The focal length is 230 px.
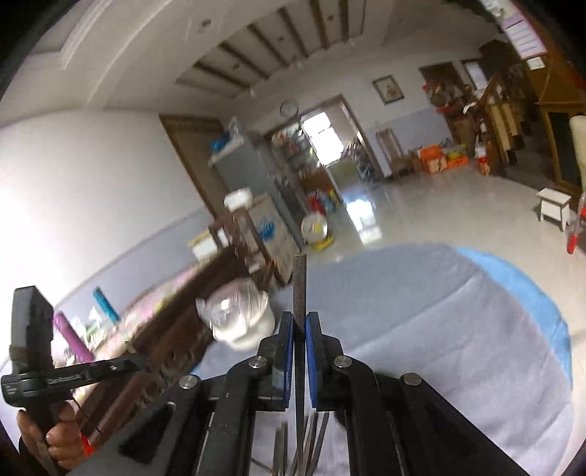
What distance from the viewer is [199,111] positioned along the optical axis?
8.965 feet

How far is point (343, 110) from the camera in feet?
12.037

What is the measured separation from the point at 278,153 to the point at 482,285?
4.068m

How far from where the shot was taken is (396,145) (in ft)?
11.838

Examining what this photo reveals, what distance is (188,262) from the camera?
1.966m

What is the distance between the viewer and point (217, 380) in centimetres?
7.4

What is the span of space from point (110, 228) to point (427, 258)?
1.924m

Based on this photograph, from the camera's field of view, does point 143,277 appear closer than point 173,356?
No

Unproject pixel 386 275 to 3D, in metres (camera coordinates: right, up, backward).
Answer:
(0.228, -0.044, -0.532)

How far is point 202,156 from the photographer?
2.659 m

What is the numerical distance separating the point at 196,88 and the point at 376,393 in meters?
3.359

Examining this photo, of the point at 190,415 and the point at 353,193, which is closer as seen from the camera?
the point at 190,415

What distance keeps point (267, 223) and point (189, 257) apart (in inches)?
34.55

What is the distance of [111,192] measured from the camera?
133.2 cm

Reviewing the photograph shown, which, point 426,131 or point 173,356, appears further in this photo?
point 426,131

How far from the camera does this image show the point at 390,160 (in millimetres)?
3757

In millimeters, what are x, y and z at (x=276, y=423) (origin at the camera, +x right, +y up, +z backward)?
(-33, -280, -305)

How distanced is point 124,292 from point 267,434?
5.039 feet

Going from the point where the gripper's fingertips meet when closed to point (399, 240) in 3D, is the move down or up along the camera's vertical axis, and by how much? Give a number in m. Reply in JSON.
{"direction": "up", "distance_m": 0.207}

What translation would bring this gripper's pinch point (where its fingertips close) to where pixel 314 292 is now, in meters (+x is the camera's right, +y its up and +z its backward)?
(0.053, -0.063, -0.525)

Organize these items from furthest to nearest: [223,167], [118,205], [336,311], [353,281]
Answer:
[223,167] > [118,205] > [353,281] > [336,311]

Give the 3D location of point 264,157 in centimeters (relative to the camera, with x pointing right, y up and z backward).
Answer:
(-42.3, 136.9, -284.3)

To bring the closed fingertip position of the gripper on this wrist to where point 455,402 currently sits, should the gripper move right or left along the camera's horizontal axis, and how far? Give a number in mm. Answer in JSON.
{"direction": "right", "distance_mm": 205}

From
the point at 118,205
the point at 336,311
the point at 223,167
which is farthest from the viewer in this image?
the point at 223,167

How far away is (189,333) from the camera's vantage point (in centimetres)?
64.5

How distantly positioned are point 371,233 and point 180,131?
274.3 centimetres

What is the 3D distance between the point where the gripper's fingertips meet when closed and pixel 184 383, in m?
0.075
